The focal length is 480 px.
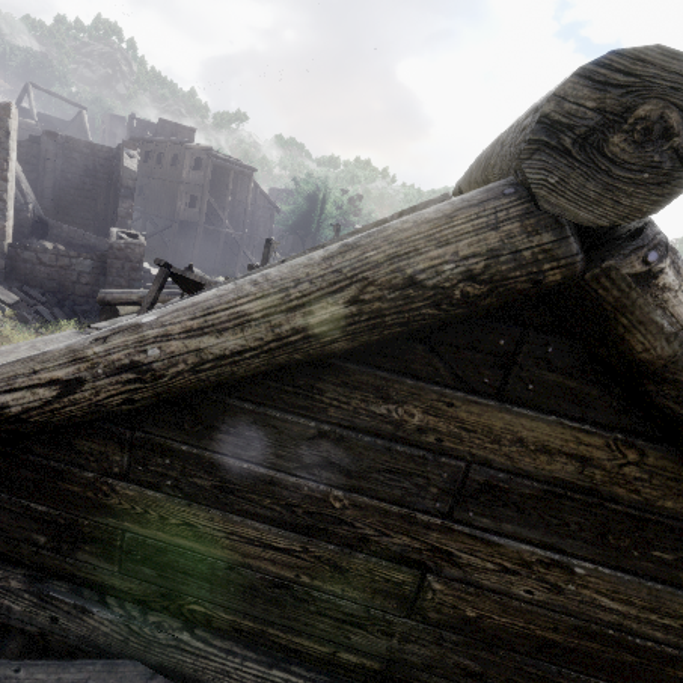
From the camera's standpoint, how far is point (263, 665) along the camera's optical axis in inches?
94.2

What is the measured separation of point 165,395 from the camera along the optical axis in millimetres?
1949

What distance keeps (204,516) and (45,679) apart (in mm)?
1078

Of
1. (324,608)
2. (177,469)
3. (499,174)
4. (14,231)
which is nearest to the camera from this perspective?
(499,174)

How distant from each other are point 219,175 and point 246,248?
7.08m

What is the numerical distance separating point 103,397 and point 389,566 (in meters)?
1.51

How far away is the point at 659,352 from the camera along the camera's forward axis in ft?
5.55

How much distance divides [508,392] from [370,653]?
1546 mm

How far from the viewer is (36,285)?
56.2 feet

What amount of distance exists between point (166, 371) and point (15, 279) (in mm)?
18893

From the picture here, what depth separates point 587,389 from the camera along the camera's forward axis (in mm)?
1926

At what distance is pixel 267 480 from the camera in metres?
2.16

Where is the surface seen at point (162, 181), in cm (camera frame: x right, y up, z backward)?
(-1458, 1278, -3840)

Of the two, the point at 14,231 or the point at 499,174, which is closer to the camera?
the point at 499,174

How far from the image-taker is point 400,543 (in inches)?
86.4

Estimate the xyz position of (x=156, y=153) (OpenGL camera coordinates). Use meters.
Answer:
(-15.29, 15.30, -39.07)

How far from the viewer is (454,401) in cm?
198

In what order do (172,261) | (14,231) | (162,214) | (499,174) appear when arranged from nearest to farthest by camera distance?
(499,174)
(14,231)
(162,214)
(172,261)

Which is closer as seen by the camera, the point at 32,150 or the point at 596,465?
the point at 596,465

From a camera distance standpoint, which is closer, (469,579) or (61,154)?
(469,579)

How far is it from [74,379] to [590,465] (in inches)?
84.6

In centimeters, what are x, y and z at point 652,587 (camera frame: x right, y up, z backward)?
(130, -105, -214)

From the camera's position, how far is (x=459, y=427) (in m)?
2.01
